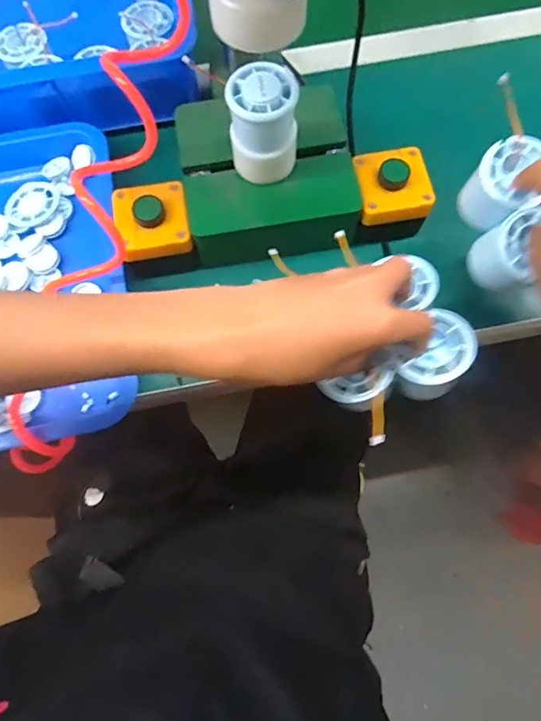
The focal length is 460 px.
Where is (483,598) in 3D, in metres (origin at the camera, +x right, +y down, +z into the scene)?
(0.425, 0.476, 0.932)

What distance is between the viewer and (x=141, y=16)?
1.646 feet

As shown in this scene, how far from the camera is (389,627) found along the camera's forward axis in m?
1.026

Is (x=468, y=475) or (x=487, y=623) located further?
(x=468, y=475)

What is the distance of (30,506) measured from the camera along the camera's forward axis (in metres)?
0.876

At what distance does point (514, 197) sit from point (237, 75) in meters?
0.234

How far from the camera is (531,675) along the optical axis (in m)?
0.807

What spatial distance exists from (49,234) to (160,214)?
0.139 m

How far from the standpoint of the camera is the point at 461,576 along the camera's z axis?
38.64 inches

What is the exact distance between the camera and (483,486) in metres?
1.010

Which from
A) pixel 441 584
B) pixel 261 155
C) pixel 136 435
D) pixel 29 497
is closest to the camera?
pixel 261 155

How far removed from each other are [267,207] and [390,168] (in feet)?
0.393

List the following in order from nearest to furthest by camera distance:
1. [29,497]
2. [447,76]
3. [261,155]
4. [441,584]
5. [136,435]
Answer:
[261,155], [447,76], [136,435], [29,497], [441,584]

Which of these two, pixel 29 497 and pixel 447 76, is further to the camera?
pixel 29 497

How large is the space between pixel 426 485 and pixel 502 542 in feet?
0.646

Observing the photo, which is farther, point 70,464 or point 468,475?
point 468,475

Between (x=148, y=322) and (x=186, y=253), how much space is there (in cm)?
21.1

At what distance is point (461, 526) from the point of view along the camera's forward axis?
3.346 feet

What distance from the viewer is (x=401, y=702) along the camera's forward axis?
93.9cm

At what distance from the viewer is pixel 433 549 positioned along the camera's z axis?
3.421ft

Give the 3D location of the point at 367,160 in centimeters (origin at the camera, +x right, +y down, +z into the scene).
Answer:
(9.4, -19.4, 44.4)

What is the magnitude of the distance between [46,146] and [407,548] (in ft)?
3.432

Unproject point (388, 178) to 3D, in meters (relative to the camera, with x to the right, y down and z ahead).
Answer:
(0.110, -0.171, 0.429)
